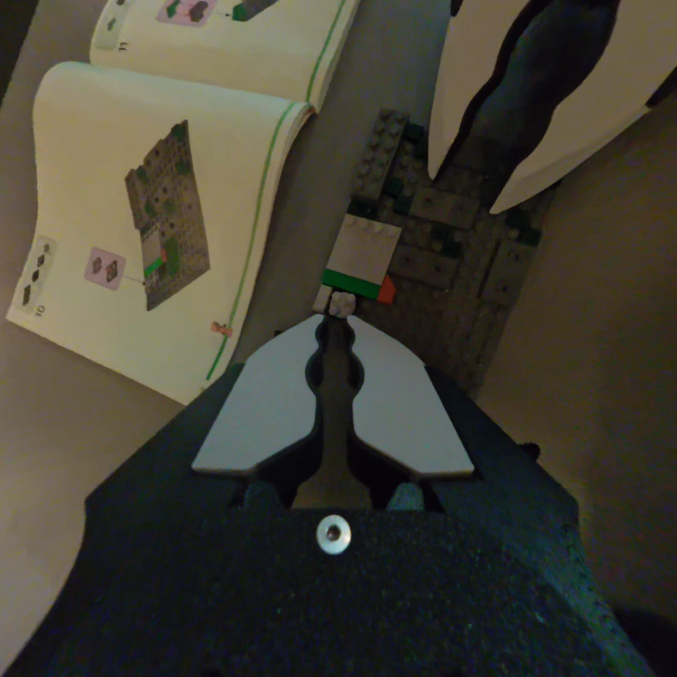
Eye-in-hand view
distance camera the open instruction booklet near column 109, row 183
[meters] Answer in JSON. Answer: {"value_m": 0.181}
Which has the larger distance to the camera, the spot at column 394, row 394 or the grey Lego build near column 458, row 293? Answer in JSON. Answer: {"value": "grey Lego build near column 458, row 293"}
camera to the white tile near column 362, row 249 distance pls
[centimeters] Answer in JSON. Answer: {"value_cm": 15.5}
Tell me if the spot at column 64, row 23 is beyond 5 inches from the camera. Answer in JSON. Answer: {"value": true}
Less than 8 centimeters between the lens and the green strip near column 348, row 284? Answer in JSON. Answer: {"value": false}
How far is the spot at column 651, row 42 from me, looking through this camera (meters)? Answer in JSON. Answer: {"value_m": 0.088}
